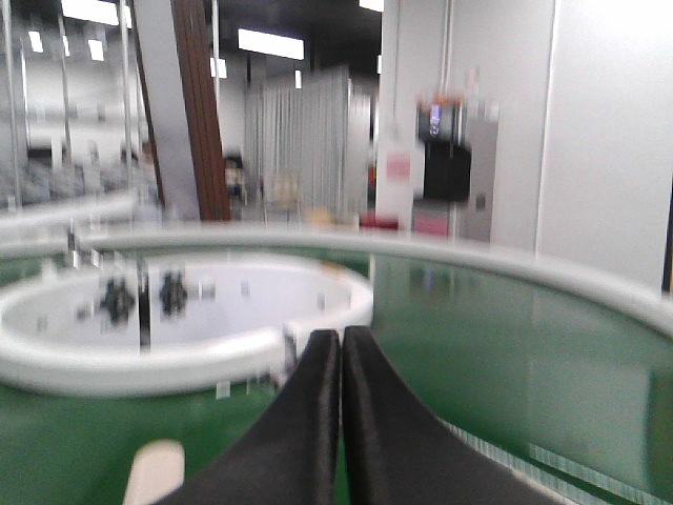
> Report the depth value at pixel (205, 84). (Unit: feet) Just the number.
6.8
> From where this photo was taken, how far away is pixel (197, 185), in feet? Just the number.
6.9
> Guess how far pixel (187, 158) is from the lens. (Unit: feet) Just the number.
7.0
